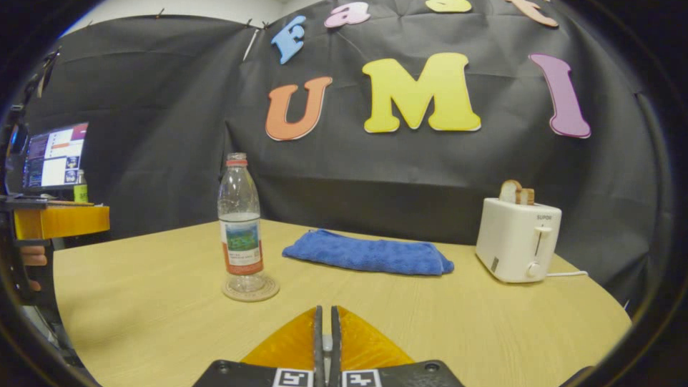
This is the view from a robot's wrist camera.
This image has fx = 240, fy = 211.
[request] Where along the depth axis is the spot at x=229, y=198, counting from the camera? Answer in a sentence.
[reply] The spot at x=229, y=198 appears at a camera distance of 28.9 cm.
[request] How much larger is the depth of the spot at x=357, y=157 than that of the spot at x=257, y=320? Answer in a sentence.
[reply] From the viewpoint, the spot at x=357, y=157 is farther than the spot at x=257, y=320 by approximately 59.5 cm.
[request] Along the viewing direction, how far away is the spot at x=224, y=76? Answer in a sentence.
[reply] From where the picture was taken, the spot at x=224, y=76 is about 124.5 cm away.
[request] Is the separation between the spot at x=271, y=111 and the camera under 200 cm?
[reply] yes
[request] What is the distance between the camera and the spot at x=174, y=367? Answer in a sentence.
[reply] From the lens, the spot at x=174, y=367 is about 10.7 cm away.
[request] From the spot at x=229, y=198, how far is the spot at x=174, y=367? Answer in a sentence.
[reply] Taking depth into account, the spot at x=229, y=198 and the spot at x=174, y=367 are 24.7 cm apart.
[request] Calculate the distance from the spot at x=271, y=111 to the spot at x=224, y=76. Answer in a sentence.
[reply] The direct distance between the spot at x=271, y=111 and the spot at x=224, y=76 works out to 61.1 cm.
